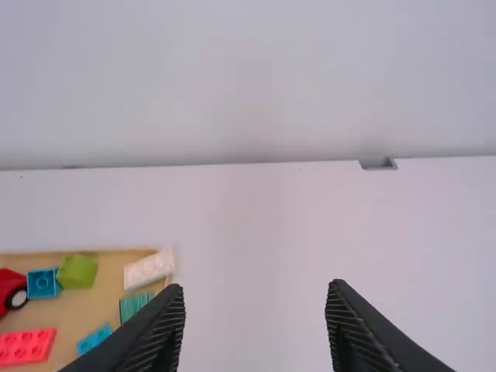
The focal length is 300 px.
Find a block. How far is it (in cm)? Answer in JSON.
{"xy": [78, 270], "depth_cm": 36.2}
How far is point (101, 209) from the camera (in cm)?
47.2
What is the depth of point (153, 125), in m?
0.521
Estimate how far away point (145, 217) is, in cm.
45.9
